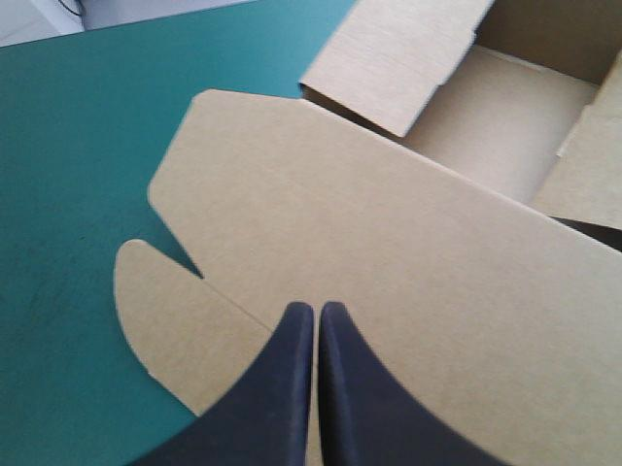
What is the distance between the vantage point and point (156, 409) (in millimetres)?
425

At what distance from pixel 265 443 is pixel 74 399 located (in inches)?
18.12

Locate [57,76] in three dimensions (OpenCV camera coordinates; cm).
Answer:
(-33.5, -17.9, 64.5)

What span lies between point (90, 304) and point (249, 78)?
30.2cm

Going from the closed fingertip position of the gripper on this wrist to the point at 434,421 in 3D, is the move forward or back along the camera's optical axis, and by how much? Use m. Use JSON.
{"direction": "back", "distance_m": 0.051}

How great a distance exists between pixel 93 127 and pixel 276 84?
23.3 centimetres

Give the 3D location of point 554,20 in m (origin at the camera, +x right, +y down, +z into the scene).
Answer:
(0.218, -0.169, 0.432)

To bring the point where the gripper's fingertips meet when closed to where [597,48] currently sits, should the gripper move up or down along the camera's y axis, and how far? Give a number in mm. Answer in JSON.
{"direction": "up", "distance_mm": 176}

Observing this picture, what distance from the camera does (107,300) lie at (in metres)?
0.484

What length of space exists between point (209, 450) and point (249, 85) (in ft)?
1.748

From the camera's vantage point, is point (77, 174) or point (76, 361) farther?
point (77, 174)

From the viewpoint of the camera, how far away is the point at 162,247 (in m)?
0.497

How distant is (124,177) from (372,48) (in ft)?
1.025

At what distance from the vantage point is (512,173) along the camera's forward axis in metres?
0.442

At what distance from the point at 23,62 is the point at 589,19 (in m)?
0.689

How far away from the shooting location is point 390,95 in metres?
0.398

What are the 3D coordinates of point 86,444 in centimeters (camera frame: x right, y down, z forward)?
(-19.6, 20.6, 42.6)

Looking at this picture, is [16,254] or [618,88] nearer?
[618,88]

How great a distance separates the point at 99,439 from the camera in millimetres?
425

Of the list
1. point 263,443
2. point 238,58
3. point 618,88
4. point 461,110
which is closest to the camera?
point 263,443

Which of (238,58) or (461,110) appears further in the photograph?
(238,58)

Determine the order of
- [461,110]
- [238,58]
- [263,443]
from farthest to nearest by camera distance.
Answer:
[238,58]
[461,110]
[263,443]

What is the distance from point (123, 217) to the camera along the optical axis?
52.3 cm

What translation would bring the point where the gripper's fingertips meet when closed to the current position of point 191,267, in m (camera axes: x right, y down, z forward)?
(-0.119, 0.025, 0.358)

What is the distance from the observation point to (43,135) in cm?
60.5

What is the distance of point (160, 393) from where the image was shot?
43.1cm

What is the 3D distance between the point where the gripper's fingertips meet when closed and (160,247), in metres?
0.406
